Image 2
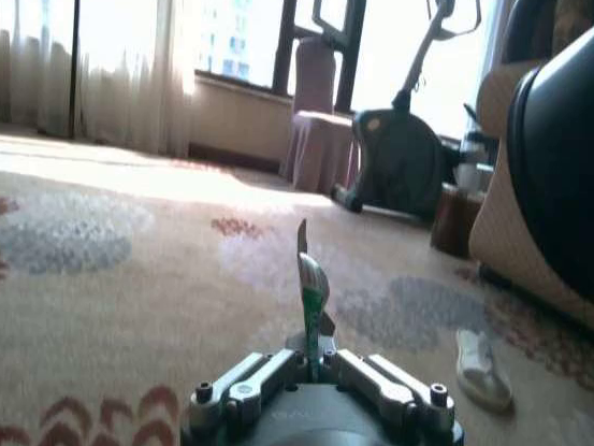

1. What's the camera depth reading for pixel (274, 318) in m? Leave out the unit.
0.80
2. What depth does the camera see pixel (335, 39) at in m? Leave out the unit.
3.11
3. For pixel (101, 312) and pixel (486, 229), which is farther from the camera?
pixel (486, 229)
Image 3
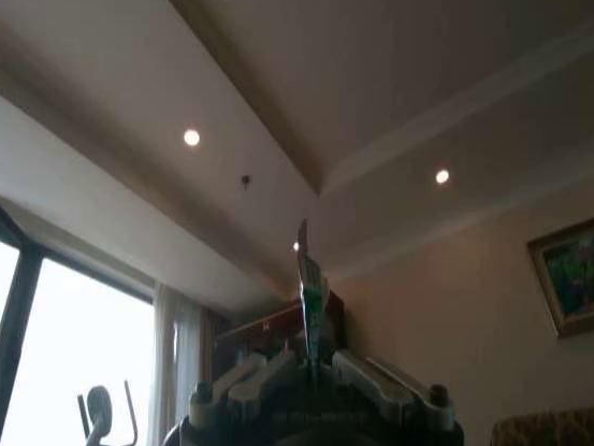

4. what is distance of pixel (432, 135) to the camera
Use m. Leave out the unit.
2.78
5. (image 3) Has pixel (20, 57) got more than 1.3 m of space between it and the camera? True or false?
true
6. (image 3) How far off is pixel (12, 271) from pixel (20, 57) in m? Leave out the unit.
1.51
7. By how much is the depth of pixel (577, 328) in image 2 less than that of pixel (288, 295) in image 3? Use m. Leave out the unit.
3.00
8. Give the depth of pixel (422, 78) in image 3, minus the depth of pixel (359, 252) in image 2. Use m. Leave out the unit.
1.17
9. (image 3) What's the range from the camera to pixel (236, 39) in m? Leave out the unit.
2.29
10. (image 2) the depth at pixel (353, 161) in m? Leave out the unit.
2.62
